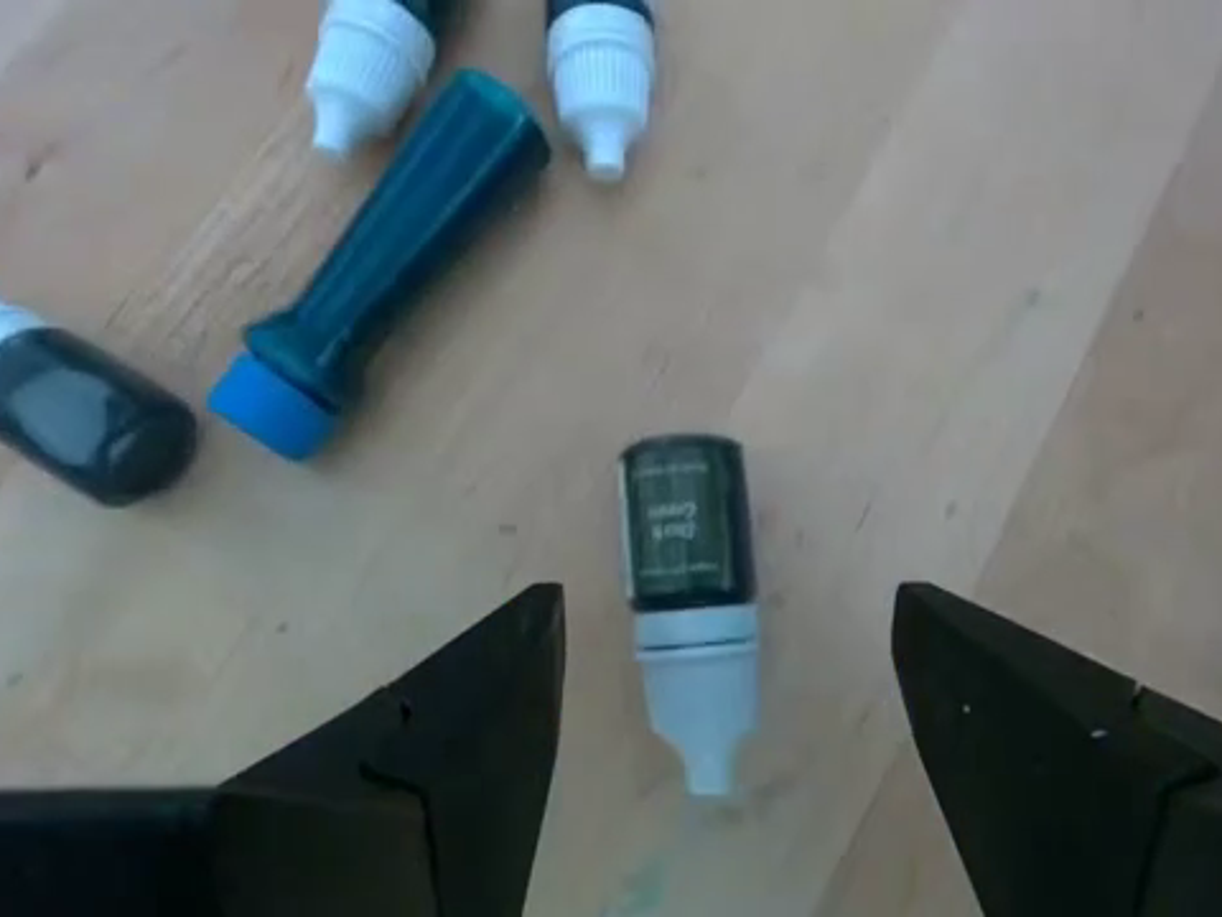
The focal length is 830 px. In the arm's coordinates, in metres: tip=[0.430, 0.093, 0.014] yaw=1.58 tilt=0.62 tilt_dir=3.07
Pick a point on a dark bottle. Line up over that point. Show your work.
Dark bottle: pixel (686, 566)
Going straight down, the gripper lands at: (722, 614)
Gap right in the image ~ -0.005 m
Gap up in the image ~ 0.006 m
Image right, in the arm's axes = (cos(yaw), sin(yaw)) = (cos(1.58), sin(1.58)) = (-0.009, 1.000)
Image up, in the arm's axes = (-sin(yaw), cos(yaw)) = (-1.000, -0.009)
Move = gap right * image right + gap up * image up = -0.005 * (-0.009, 1.000) + 0.006 * (-1.000, -0.009) = (-0.006, -0.005) m
Target = tip + move = (0.430, 0.093) + (-0.006, -0.005) = (0.424, 0.088) m
Distance to move = sqrt((-0.006)**2 + (-0.005)**2) = 0.008 m
Already lined up (within 0.02 m)? 0.008 < 0.02, so yes
